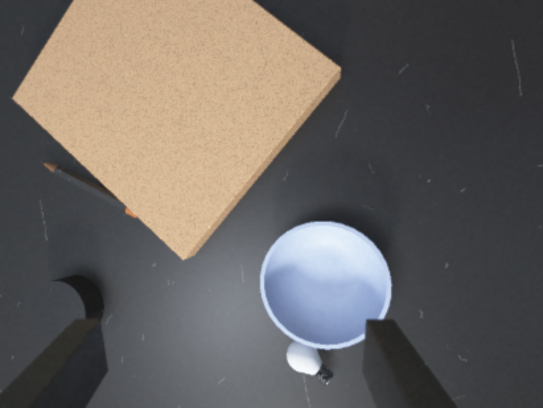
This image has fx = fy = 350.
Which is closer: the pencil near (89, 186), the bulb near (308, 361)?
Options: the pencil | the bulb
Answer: the bulb
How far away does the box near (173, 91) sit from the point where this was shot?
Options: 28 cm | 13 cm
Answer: 28 cm
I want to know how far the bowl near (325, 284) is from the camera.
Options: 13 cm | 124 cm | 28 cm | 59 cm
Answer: 28 cm
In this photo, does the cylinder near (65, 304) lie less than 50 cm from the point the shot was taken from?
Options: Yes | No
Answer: Yes
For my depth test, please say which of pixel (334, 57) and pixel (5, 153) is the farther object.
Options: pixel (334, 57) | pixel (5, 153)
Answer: pixel (5, 153)
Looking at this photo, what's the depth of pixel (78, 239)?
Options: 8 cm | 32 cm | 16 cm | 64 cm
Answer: 32 cm
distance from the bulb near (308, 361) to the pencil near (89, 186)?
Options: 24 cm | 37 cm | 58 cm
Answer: 24 cm
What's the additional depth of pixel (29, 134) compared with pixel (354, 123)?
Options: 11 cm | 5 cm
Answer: 5 cm
